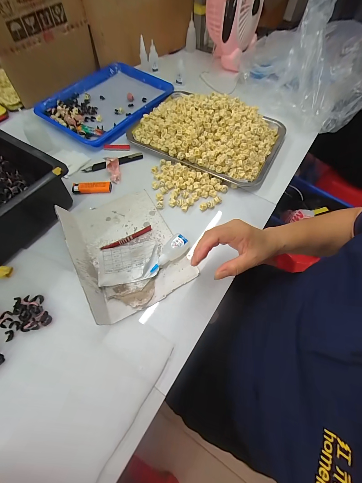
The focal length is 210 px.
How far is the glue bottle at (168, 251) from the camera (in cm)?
36.9
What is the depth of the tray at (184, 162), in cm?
49.6
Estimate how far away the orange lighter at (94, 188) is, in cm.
44.6
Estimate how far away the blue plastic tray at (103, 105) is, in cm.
58.4
